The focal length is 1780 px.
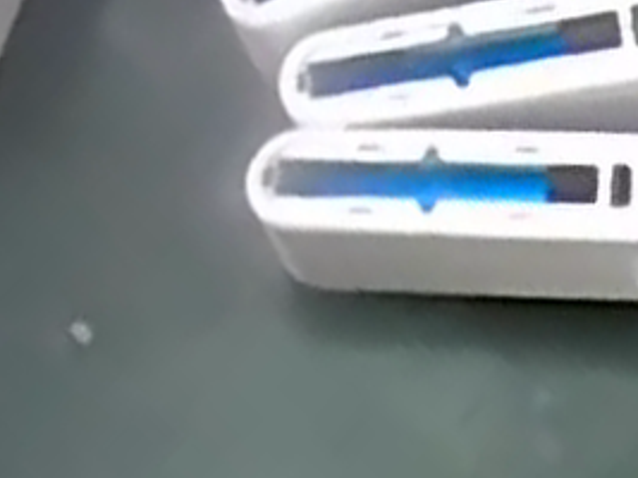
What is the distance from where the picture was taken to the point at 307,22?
38.0 centimetres

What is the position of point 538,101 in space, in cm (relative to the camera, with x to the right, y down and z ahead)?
(4.5, -2.8, 36.3)

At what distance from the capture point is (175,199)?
40.8 centimetres

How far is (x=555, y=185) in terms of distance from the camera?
358mm

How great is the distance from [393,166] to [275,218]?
0.087 feet

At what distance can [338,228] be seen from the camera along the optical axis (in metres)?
0.364

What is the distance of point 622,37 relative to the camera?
36.4cm

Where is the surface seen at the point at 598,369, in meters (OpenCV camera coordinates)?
(0.060, 0.028, 0.379)

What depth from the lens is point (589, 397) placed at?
1.238ft

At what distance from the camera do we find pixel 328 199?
364mm

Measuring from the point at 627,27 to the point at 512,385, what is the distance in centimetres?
8.0

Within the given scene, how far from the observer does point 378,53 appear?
373mm

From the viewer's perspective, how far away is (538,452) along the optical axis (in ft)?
1.230

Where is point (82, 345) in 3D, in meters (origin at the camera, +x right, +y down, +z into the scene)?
(-0.052, 0.024, 0.399)
